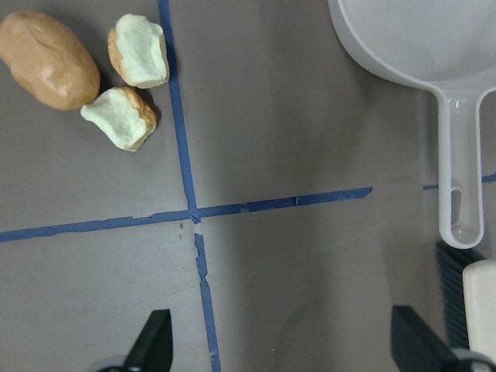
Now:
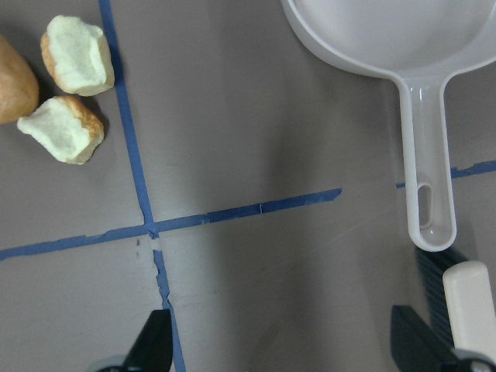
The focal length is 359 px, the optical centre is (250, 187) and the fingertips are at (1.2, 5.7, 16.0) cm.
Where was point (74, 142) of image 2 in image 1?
[131, 131]
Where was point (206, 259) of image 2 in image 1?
[243, 244]
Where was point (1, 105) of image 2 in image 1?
[71, 93]
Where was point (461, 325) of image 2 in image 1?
[476, 318]
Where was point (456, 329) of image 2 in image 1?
[471, 322]
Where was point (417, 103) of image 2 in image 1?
[453, 114]
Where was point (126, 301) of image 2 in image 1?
[167, 278]
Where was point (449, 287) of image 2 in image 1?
[467, 281]
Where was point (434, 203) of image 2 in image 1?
[464, 205]
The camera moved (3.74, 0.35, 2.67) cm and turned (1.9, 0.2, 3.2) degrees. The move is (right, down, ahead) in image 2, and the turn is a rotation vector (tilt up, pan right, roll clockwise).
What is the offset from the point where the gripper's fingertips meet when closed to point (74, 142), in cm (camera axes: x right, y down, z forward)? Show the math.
Same point in image 1: (131, 131)
Lens distortion: small
Without the rotation = (131, 131) rotated by (-1.9, -0.2, -3.2) degrees = (128, 150)
Parallax in x = 128 - 74 = 54 px
Pixels from centre = 128 - 250 = -122 px
Depth = (focal length × move right - pixels from centre × move ahead) / parallax = (359 × 3.74 - (-122) × 2.67) / 54 = (1342.66 - (-325.74)) / 54 = 1668.4 / 54 = 30.9 cm
Right of the camera = (x - centre x) × depth / focal length = (74 - 250) × 30.9 / 359 = -15.1 cm
Down from the camera = (y - centre y) × depth / focal length = (142 - 187) × 30.9 / 359 = -3.9 cm
From the fingertips = (right, down, depth) - fingertips = (-15.1, -3.9, 30.9) - (1.2, 5.7, 16.0) = (-16.3, -9.6, 14.9) cm
Between the fingers? no
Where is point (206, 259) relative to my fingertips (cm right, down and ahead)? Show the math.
Same point in image 1: (243, 244)
Lens distortion: small
Without the rotation = (243, 244) rotated by (-1.9, -0.2, -3.2) degrees = (245, 257)
Parallax in x = 245 - 206 = 39 px
Pixels from centre = 245 - 250 = -5 px
Depth = (focal length × move right - pixels from centre × move ahead) / parallax = (359 × 3.74 - (-5) × 2.67) / 39 = (1342.66 - (-13.35)) / 39 = 1356.01 / 39 = 34.8 cm
Right of the camera = (x - centre x) × depth / focal length = (206 - 250) × 34.8 / 359 = -4.3 cm
Down from the camera = (y - centre y) × depth / focal length = (259 - 187) × 34.8 / 359 = 7.0 cm
From the fingertips = (right, down, depth) - fingertips = (-4.3, 7.0, 34.8) - (1.2, 5.7, 16.0) = (-5.5, 1.3, 18.8) cm
Between the fingers? no
